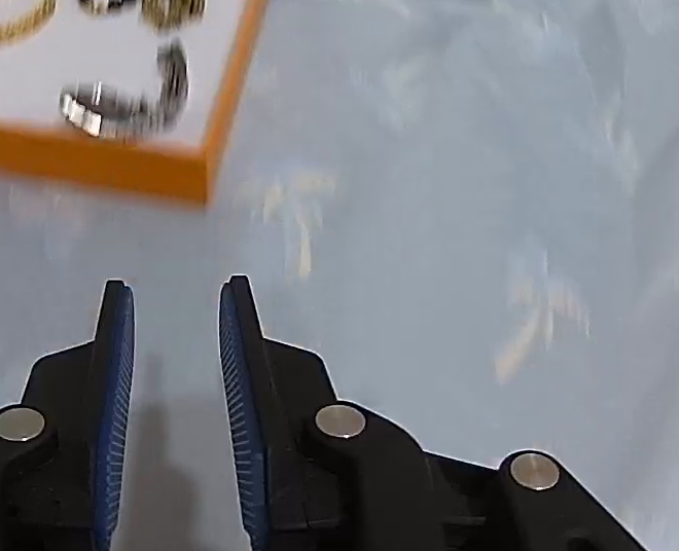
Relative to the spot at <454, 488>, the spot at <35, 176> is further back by 5.7 inches.
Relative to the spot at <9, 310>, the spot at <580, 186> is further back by 2.6 inches.
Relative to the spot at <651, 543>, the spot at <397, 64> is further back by 4.6 inches.
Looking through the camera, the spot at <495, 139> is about 10.6 inches away.
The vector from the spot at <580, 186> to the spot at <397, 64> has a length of 4.1 inches.
